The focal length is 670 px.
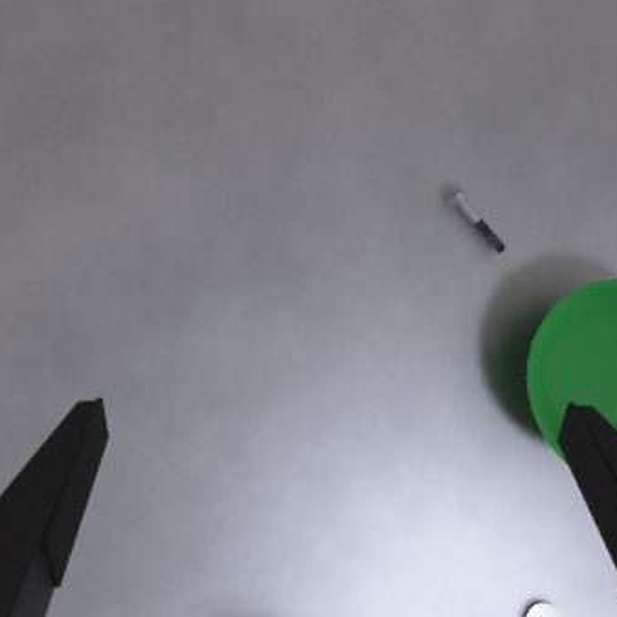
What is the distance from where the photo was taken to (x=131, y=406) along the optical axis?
33.3 cm

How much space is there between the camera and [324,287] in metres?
0.35

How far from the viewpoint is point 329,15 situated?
1.188 feet

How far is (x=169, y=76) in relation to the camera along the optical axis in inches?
13.52

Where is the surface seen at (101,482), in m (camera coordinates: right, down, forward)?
(-0.100, 0.083, 0.328)

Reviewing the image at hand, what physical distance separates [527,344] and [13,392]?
0.880 feet

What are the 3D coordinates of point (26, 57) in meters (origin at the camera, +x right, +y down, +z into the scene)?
(-0.145, -0.128, 0.329)

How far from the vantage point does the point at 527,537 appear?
370mm

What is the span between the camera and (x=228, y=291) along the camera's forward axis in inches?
13.56

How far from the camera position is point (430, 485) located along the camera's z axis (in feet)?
1.18

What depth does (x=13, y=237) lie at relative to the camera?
32.5cm

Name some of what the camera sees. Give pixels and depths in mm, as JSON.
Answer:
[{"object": "bolt", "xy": [476, 219], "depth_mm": 364}]
